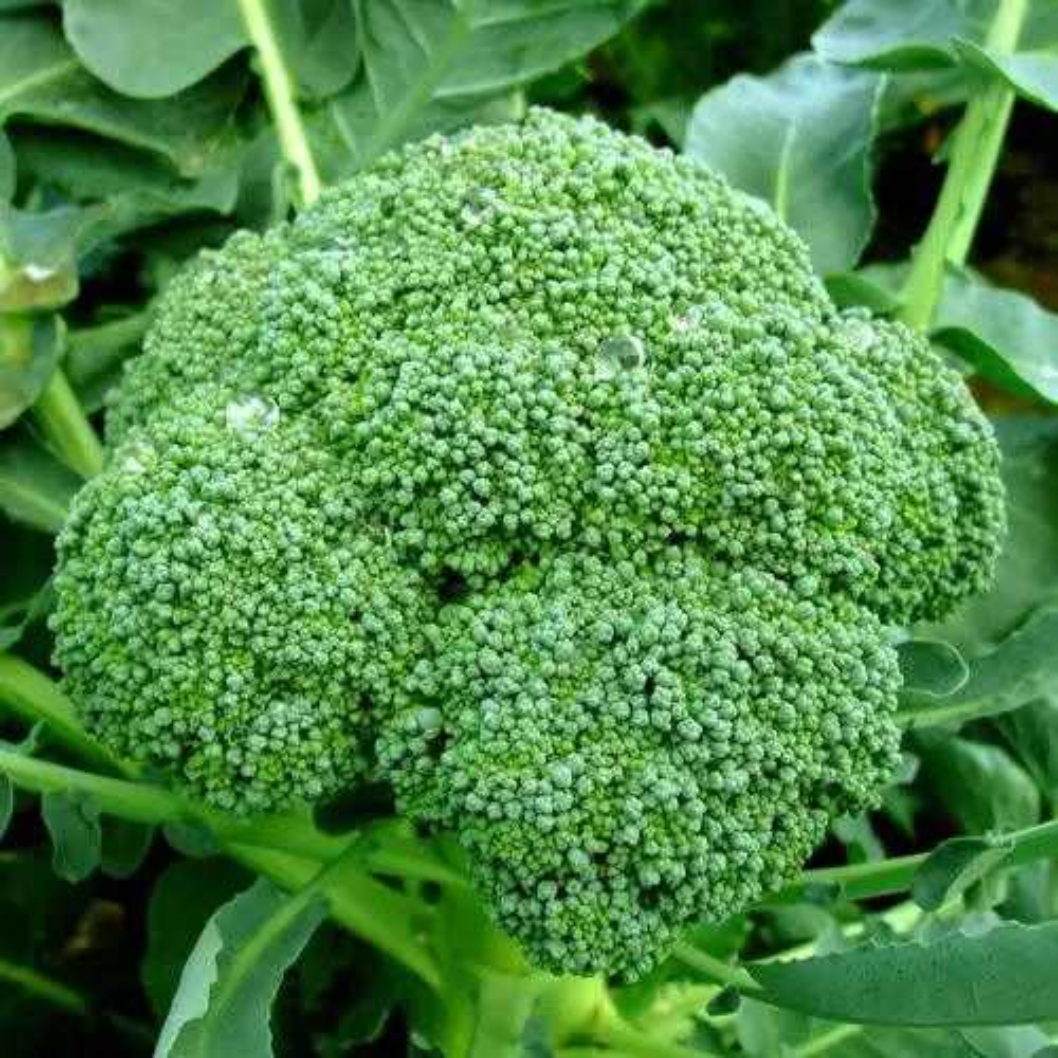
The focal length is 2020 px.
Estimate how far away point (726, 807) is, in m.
0.313
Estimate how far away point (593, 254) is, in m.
0.331
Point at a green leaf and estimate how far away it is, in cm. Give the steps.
Position in the image: (798, 151)
Edge pixels: (739, 77), (866, 240)
Span in pixels = √((866 − 739)² + (240 − 77)²) = 207 px
Real span ≈ 4.1 cm
Distance from the camera = focal length × real span / span in pixels = 2020 × 4.1 / 207 = 40.0 cm
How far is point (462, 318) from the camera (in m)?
0.330
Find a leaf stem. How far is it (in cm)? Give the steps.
Position in the image: (68, 426)
Edge pixels: (49, 379), (94, 477)
Span in pixels = √((94 − 49)² + (477 − 379)²) = 108 px
Real span ≈ 2.0 cm
Distance from the camera = focal length × real span / span in pixels = 2020 × 2.0 / 108 = 37.4 cm
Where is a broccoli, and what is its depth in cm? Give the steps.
Position in the image: (530, 530)
Edge pixels: (92, 485), (987, 580)
Span in pixels = √((987 − 92)² + (580 − 485)²) = 900 px
Real span ≈ 14.4 cm
Distance from the camera = focal length × real span / span in pixels = 2020 × 14.4 / 900 = 32.3 cm
